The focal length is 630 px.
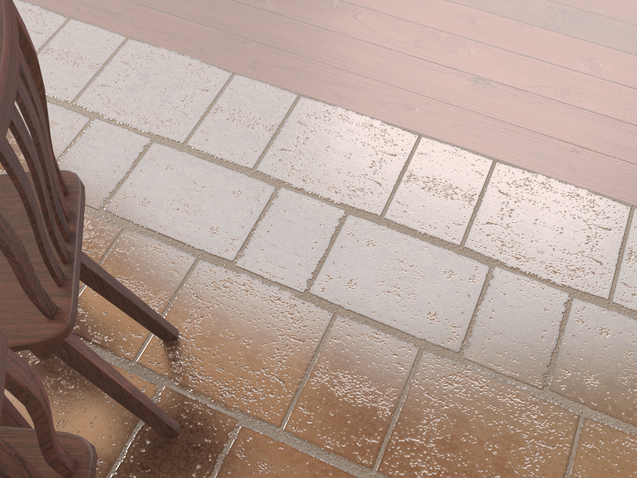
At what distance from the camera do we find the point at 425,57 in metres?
2.65

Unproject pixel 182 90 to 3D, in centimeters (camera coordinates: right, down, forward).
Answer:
(-55, -61, 258)

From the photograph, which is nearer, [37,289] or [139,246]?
[37,289]

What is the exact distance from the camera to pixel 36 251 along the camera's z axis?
4.02 feet

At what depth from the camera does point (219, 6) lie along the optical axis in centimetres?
282

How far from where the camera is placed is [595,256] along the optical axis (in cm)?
215

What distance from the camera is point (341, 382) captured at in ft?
6.40

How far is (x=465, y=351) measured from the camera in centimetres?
199

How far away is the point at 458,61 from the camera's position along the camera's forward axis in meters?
2.63

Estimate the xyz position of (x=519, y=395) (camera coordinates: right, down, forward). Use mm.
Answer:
(621, 483, 1917)

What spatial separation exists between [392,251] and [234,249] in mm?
550

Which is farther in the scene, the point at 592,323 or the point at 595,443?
the point at 592,323

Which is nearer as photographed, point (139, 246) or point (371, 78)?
point (139, 246)

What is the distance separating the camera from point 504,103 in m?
2.51

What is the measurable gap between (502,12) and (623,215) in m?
1.11

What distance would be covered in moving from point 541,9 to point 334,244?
152 centimetres

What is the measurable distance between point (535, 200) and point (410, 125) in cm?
56

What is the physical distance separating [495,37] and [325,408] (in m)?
1.76

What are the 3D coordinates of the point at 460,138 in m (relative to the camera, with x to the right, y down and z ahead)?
(0.55, -0.39, 2.42)

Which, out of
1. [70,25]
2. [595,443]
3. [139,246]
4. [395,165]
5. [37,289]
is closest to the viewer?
[37,289]

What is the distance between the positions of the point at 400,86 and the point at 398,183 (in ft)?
1.57

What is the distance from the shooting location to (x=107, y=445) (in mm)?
1875

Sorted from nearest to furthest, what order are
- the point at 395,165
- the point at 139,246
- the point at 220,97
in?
the point at 139,246, the point at 395,165, the point at 220,97
